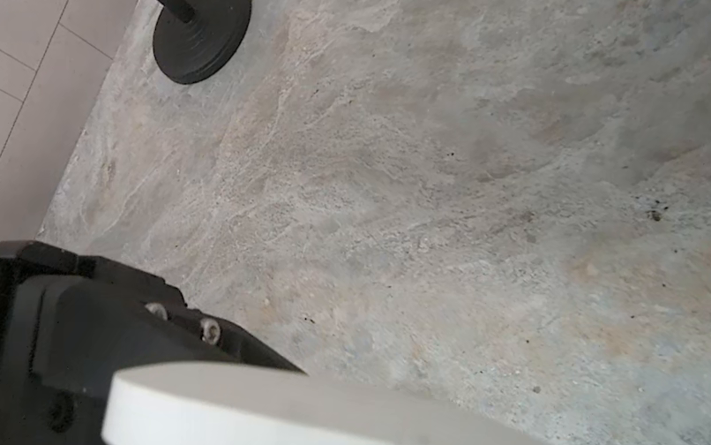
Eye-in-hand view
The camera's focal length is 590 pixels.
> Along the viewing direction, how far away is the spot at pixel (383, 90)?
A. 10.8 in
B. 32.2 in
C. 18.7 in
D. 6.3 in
C
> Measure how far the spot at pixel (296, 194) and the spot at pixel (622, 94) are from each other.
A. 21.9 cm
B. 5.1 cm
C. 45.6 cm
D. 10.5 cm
A
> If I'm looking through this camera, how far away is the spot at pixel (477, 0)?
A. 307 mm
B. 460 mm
B
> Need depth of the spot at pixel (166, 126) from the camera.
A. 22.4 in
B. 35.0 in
A
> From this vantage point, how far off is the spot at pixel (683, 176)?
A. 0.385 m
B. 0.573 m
A
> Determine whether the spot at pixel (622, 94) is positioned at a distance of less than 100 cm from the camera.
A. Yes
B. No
A
